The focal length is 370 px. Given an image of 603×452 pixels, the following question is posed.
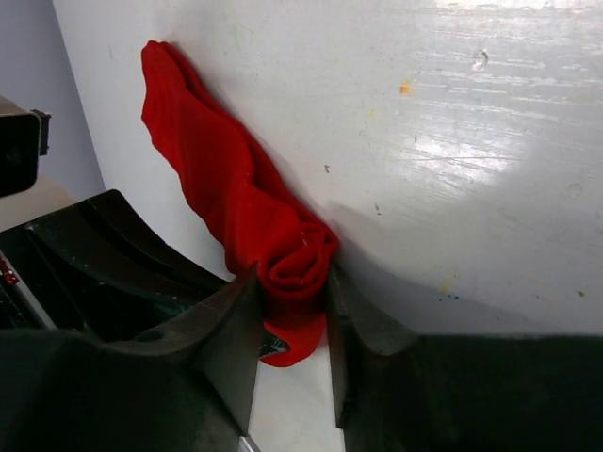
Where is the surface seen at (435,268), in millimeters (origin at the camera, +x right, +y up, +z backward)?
(37, -13, -109)

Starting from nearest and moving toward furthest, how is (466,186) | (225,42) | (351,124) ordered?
(466,186) < (351,124) < (225,42)

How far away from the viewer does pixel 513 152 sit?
8.1 cm

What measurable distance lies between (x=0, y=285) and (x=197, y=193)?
0.10m

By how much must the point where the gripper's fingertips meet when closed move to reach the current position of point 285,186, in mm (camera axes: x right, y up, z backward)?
(-5, 34, -9)

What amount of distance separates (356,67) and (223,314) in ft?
0.26

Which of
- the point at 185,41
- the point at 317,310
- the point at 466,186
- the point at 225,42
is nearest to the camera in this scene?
the point at 466,186

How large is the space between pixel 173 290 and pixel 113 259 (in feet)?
0.10

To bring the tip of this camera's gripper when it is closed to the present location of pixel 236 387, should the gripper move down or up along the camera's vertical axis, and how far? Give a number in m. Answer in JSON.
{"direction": "down", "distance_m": 0.020}

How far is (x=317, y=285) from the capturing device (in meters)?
0.13

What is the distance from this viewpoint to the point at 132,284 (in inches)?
6.45

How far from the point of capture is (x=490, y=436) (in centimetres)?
2.9

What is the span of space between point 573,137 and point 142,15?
249 millimetres

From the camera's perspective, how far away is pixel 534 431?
0.096 feet

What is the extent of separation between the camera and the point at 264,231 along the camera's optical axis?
15.1 centimetres

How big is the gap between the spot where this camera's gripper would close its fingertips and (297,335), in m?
0.03

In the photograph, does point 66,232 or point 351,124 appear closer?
point 351,124

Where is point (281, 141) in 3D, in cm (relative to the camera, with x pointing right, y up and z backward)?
(-1.1, 3.4, -15.1)

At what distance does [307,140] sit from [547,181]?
8.2 centimetres

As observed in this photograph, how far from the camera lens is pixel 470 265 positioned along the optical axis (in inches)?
3.89

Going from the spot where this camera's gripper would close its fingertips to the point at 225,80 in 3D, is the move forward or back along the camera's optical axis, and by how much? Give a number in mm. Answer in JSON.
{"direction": "forward", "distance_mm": 23}

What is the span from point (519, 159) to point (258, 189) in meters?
0.10

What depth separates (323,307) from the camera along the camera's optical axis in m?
0.14

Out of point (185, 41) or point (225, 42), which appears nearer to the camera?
point (225, 42)

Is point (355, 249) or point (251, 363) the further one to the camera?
point (355, 249)

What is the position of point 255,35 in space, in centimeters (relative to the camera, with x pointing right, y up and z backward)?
(-2.1, 7.4, -14.3)

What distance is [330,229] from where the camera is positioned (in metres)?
0.14
